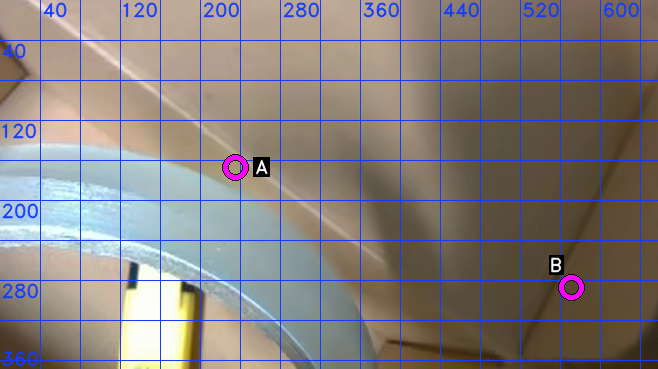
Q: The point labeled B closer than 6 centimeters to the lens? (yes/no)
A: No.
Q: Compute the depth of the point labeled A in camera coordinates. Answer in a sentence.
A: It's 14.8 centimeters away.
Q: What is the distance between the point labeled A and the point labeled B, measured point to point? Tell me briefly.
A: Looks like 9.2 centimeters.
